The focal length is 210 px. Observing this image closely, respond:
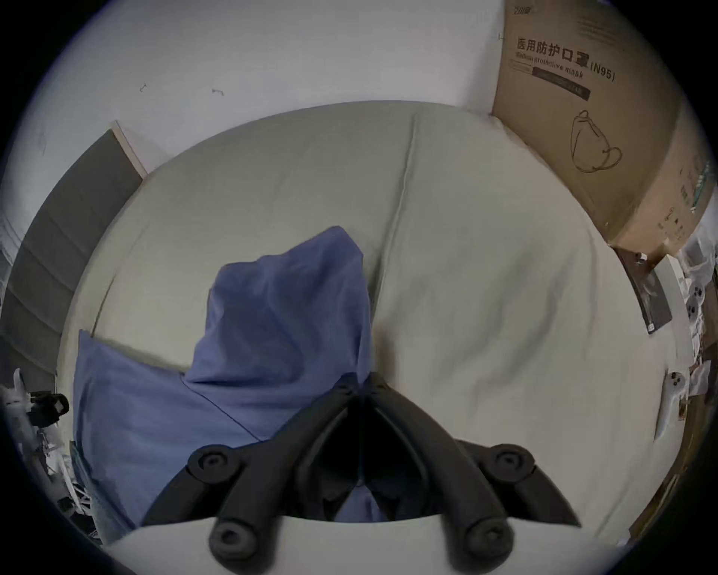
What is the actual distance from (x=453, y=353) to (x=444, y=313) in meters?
0.03

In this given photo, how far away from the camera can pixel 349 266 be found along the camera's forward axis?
0.564 ft

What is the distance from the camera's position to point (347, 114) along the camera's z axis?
15.97 inches

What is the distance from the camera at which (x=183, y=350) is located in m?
0.15

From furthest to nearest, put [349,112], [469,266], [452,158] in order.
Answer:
[349,112] → [452,158] → [469,266]

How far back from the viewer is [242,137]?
0.42 m

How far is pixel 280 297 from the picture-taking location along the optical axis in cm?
16.3

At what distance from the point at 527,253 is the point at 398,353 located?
174 millimetres

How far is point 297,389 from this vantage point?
5.25 inches

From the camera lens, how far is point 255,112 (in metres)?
0.51

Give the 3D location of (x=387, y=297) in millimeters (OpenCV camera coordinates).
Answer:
(22, 7, 165)

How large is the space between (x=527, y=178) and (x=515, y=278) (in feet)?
0.76

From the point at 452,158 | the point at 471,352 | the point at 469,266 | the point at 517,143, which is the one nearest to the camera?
the point at 471,352

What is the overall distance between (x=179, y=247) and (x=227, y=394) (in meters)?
0.22

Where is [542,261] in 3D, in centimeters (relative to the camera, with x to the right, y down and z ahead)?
(19.4, -2.8, 16.9)

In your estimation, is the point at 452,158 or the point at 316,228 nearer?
the point at 316,228

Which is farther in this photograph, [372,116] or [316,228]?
[372,116]

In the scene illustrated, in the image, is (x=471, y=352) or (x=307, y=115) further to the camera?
(x=307, y=115)

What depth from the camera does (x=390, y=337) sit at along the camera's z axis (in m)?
0.15

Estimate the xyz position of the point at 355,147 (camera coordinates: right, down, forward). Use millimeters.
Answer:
(-6, -225, 295)

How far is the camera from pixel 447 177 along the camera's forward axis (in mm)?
240

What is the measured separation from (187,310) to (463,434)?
10.62 inches

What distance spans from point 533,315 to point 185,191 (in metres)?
0.58
